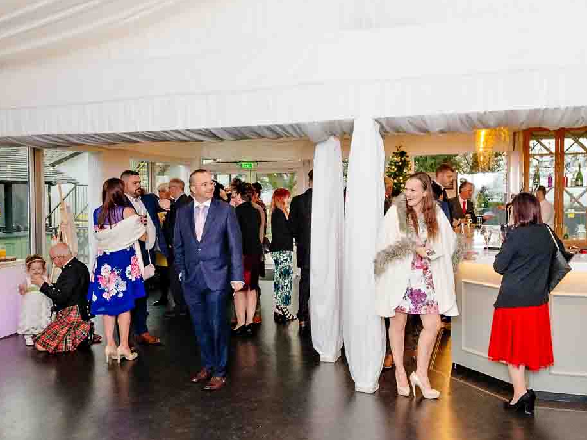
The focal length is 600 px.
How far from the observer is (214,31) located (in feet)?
17.6

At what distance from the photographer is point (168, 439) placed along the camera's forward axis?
4.09 metres

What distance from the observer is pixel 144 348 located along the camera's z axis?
6.43 m

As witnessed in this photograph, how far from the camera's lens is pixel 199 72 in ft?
17.7

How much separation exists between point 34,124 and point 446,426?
15.4ft

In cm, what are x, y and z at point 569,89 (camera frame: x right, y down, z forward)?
(197, -93, 424)

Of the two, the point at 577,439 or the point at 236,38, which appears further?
the point at 236,38

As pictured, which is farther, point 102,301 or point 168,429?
point 102,301

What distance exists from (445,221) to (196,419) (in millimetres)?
2419

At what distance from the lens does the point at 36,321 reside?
6.79 m

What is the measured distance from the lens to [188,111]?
544cm

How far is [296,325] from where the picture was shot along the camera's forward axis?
7.49m

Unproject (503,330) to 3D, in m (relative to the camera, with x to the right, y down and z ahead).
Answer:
(1.60, 0.84, 4.54)

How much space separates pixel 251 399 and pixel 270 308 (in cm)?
380

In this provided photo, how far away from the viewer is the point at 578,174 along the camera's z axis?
10.5m

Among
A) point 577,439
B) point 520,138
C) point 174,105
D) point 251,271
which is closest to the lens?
point 577,439

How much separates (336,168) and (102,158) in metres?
5.45

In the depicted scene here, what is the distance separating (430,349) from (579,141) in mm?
7401

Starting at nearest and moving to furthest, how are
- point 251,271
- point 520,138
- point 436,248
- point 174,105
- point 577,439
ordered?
point 577,439 → point 436,248 → point 174,105 → point 251,271 → point 520,138

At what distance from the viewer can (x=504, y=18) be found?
4.40 metres

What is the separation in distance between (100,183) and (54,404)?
17.8 ft

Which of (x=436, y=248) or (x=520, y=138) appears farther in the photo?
(x=520, y=138)

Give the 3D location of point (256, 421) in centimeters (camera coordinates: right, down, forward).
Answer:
(-26, 146, 436)
